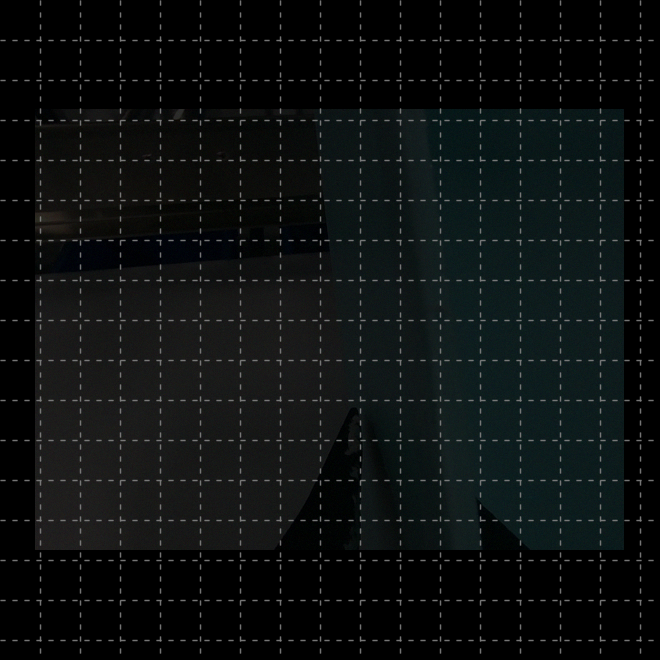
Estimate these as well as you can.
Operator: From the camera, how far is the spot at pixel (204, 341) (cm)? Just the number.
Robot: 38.1
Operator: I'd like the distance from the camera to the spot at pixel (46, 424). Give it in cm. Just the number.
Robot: 34.5
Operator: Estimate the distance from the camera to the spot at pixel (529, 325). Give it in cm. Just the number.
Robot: 15.9
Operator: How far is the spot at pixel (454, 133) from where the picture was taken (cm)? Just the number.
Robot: 16.4
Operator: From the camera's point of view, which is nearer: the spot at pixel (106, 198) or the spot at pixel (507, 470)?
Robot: spot at pixel (507, 470)
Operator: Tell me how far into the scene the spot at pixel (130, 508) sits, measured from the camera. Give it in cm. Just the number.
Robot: 31.3
